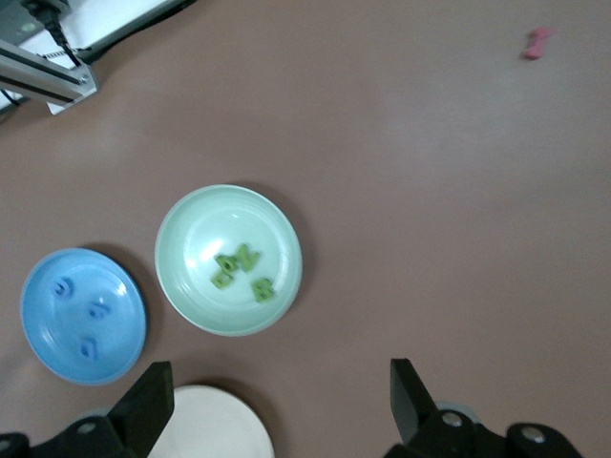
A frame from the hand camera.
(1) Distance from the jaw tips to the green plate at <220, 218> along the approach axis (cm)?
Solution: 34.5 centimeters
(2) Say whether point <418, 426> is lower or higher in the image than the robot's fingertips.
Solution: lower
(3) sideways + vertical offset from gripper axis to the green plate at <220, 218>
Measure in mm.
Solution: left: 105 millimeters / up: 36 millimeters
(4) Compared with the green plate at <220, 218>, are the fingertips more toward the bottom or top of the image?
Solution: bottom
